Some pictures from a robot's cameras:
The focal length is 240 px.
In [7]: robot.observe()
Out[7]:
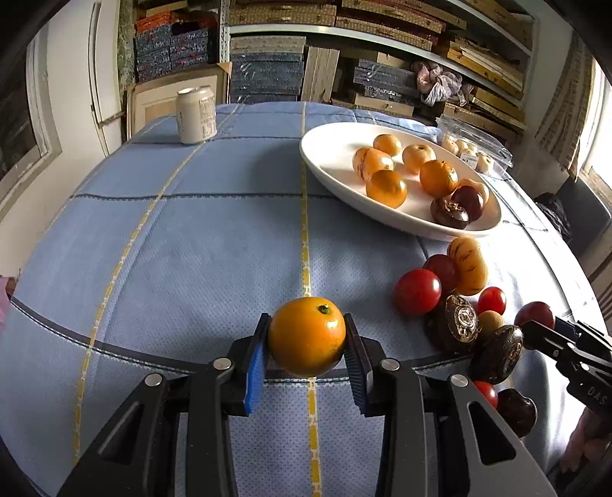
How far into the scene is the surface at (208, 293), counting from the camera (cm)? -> 14.9 centimeters.
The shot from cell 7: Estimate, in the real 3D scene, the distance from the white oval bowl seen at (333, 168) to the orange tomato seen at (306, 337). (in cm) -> 21.7 centimeters.
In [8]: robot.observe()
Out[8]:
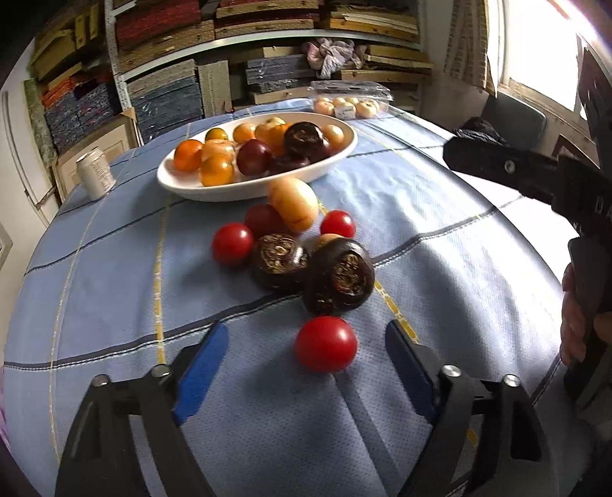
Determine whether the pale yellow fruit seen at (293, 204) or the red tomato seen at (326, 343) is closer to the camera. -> The red tomato.
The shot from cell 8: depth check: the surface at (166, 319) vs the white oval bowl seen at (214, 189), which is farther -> The white oval bowl seen at (214, 189).
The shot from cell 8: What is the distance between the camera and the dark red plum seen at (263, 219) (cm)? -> 17.1 centimeters.
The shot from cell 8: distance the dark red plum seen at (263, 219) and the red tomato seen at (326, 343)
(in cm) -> 10.3 centimeters.
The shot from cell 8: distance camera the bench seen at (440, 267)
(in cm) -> 16.3 centimeters.
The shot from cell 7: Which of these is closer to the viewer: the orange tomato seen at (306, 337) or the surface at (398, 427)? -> The surface at (398, 427).
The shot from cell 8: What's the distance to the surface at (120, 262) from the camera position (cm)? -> 18.5 centimeters.
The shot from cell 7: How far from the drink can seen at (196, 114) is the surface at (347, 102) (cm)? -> 112.6 centimeters.
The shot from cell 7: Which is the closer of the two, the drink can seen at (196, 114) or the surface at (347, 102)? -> The drink can seen at (196, 114).
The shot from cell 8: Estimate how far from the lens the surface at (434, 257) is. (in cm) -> 17.0 centimeters.
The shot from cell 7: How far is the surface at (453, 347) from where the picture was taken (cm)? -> 12.1 centimeters.
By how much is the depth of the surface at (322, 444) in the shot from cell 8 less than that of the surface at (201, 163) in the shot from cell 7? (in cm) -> 16.8 centimeters.
